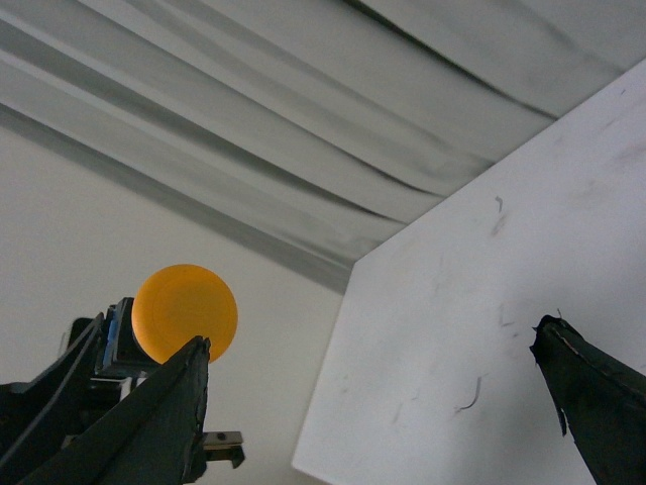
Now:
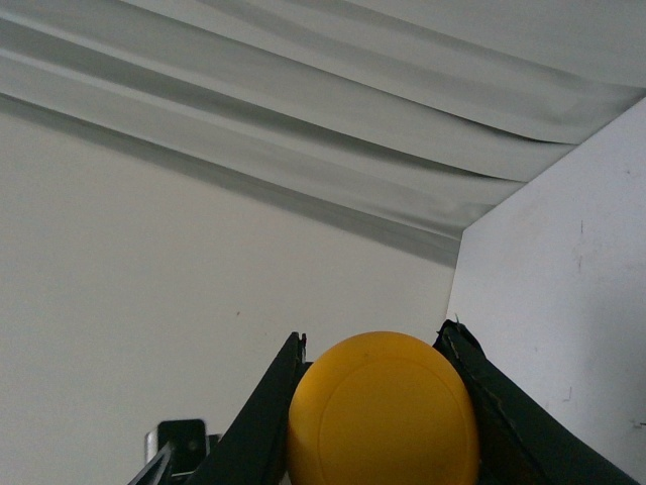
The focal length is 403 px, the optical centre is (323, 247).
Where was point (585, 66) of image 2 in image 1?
[450, 134]
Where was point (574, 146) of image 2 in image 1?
[444, 197]
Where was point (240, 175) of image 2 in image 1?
[152, 180]
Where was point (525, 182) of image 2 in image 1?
[407, 223]
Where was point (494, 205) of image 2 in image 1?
[381, 241]
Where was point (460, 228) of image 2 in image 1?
[352, 260]
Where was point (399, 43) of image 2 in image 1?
[313, 87]
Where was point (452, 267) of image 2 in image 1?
[341, 293]
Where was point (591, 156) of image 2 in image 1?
[454, 206]
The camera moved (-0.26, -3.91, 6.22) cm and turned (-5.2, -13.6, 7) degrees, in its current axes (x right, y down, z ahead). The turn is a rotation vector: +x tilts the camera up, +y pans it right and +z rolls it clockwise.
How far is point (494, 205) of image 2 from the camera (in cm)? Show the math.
Same point in image 1: (381, 241)
Lens distortion: small
Without the rotation = (381, 241) rotated by (5.2, 13.6, -7) degrees = (481, 189)
Shift in y = 189 - 205 = -16 px
Pixels from centre = 189 - 247 = -58 px
Depth = (focal length * move down - pixels from centre * move ahead) / shift = (403 * (-3.91) - (-58) * 6.22) / (-16) = (-1575.73 - (-360.76)) / (-16) = -1214.97 / (-16) = 75.9 cm
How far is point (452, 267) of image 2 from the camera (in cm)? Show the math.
Same point in image 1: (341, 293)
Lens distortion: small
Without the rotation = (341, 293) rotated by (5.2, 13.6, -7) degrees = (443, 249)
Shift in y = 249 - 267 = -18 px
Pixels from centre = 249 - 247 = 2 px
Depth = (focal length * move down - pixels from centre * move ahead) / shift = (403 * (-3.91) - 2 * 6.22) / (-18) = (-1575.73 - 12.44) / (-18) = -1588.17 / (-18) = 88.2 cm
